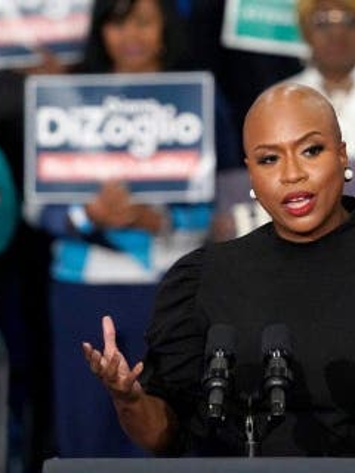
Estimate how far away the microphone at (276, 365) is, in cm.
749.2
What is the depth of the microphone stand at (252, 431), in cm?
775.4
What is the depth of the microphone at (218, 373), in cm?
750.8
